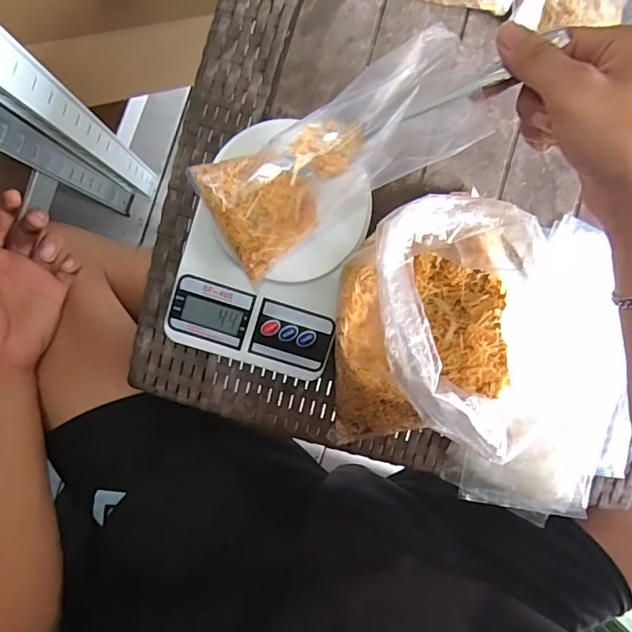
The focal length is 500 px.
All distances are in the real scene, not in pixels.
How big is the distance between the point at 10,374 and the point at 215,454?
0.598 ft

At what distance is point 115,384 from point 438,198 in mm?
316

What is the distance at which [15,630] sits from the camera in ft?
1.035

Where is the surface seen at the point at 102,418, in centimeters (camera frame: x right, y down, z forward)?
(-18.7, 9.0, 43.6)

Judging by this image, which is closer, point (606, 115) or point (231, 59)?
point (606, 115)

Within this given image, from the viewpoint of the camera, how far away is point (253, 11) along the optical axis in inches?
15.22

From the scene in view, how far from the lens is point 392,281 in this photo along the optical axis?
0.934ft

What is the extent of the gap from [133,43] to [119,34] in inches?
0.64

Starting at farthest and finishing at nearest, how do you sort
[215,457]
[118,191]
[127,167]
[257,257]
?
[118,191] > [127,167] > [215,457] > [257,257]

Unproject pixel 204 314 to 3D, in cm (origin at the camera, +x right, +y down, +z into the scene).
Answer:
(-8.6, -0.1, 38.3)

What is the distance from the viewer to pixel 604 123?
0.232 metres

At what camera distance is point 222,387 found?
401 mm

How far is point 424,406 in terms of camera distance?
0.293m

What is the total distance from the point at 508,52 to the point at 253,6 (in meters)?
0.219

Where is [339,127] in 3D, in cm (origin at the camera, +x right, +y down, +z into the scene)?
(1.5, -11.9, 31.4)

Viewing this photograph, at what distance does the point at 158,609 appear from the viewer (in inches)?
13.58

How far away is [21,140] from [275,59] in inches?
10.42

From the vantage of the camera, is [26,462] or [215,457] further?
[215,457]

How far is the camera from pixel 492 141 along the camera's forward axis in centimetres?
40.4

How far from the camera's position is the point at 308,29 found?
1.278 ft

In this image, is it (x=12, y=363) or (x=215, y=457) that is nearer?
(x=12, y=363)

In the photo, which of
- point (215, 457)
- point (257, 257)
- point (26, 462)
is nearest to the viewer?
point (257, 257)

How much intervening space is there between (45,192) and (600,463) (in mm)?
611
